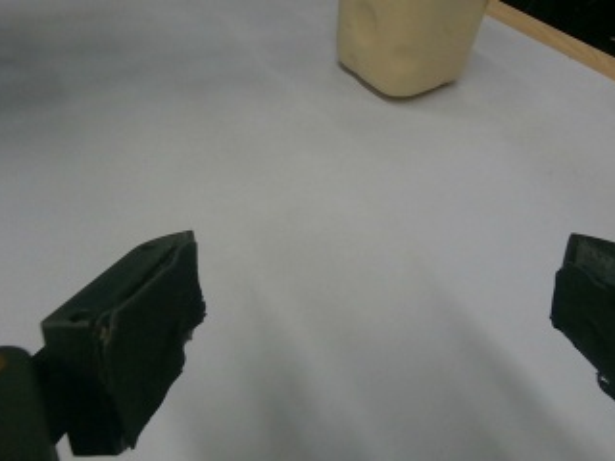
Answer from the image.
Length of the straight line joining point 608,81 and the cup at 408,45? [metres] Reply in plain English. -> Close to 0.208 metres.
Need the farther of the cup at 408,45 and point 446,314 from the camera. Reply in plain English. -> My answer is the cup at 408,45.
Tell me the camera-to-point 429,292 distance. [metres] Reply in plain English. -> Depth: 0.198 metres.
